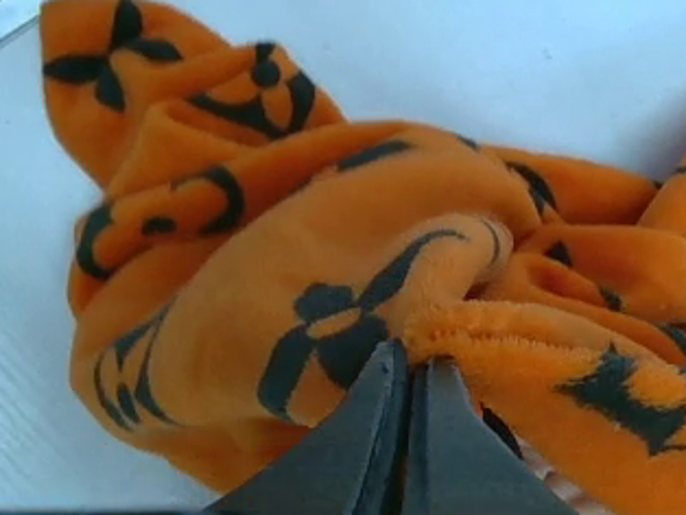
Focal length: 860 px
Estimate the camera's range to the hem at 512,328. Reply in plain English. In camera coordinates, the hem at 512,328 has a depth of 14.0 cm.
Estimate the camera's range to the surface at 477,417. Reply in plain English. In camera coordinates, the surface at 477,417 has a depth of 10.5 cm.
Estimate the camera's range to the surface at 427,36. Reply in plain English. In camera coordinates, the surface at 427,36 has a depth of 38.1 cm.
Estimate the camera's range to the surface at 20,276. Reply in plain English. In camera coordinates, the surface at 20,276 has a depth of 34.2 cm.
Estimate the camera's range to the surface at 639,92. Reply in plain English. In camera coordinates, the surface at 639,92 has a depth of 41.0 cm.
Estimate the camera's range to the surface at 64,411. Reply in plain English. In camera coordinates, the surface at 64,411 has a depth of 34.7 cm.
